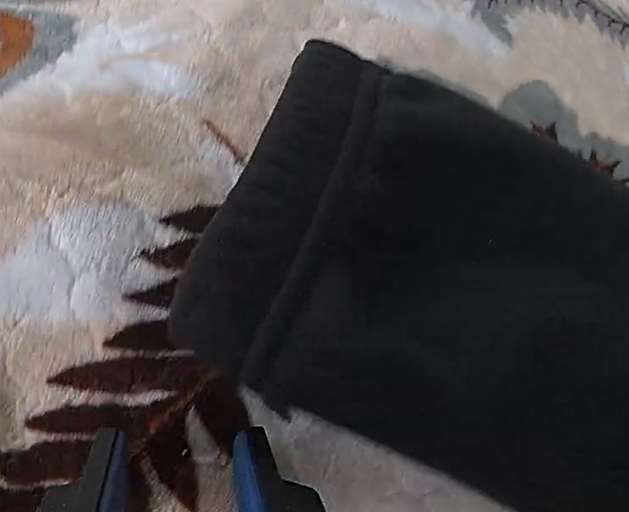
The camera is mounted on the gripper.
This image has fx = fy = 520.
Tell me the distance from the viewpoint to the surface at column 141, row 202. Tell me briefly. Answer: Roughly 5.9in from the viewpoint.
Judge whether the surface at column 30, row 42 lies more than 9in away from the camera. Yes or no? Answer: No.
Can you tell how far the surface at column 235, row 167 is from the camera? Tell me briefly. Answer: Approximately 6.7in.
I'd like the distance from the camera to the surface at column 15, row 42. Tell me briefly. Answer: Roughly 6.9in from the viewpoint.
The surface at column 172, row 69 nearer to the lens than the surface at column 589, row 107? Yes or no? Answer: Yes.
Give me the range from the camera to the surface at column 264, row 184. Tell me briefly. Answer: 5.0in, roughly.
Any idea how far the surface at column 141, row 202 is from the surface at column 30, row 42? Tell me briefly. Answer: Close to 3.9in.
